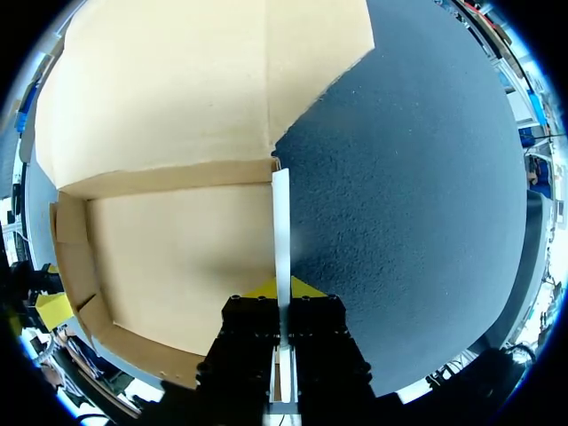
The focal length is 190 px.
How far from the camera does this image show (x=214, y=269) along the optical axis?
10.5 centimetres

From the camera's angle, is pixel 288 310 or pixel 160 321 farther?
pixel 160 321

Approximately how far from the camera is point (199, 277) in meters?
0.10

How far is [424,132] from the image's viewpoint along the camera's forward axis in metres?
0.10

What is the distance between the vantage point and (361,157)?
10.1 centimetres

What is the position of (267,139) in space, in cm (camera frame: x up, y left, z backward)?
(4.1, 1.0, -9.8)

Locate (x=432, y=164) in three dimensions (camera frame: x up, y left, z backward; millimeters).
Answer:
(35, -106, -101)

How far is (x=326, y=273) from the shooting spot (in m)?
0.11

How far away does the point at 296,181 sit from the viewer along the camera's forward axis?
102mm

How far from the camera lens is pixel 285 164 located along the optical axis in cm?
10.1

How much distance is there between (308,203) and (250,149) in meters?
0.04

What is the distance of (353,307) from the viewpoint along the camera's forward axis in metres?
0.11

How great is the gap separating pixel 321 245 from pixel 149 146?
0.13m

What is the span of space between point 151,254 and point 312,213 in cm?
11.2

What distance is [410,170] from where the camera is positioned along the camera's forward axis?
0.10 metres

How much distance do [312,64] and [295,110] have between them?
0.04 meters

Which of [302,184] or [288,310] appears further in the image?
[302,184]

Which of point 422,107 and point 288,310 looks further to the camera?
point 422,107

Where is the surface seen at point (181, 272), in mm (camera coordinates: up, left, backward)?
(-39, 69, -105)

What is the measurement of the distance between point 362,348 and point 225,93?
0.21 meters

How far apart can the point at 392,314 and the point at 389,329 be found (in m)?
0.02
